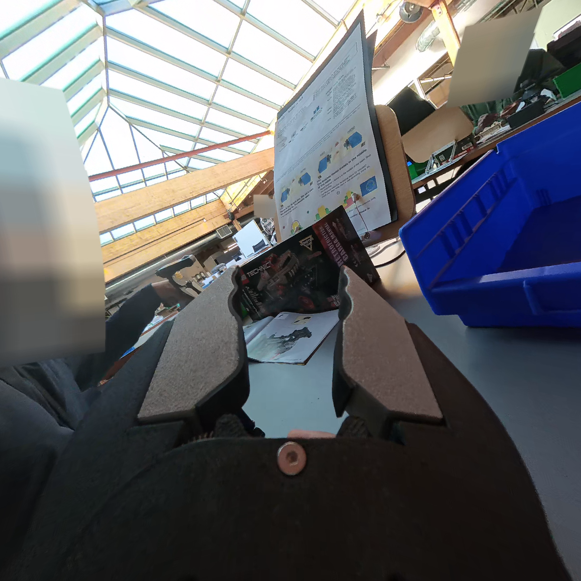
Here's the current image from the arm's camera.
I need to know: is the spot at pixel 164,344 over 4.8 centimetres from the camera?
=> yes
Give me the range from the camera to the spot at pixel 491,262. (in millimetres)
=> Around 252 millimetres.
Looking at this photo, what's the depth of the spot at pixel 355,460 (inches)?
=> Looks like 1.9 inches.
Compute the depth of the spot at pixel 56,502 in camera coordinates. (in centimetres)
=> Somewhere near 4.7 centimetres.
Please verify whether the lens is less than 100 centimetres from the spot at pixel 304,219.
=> yes
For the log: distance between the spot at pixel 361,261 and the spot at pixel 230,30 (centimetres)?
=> It comes to 706.4 centimetres.
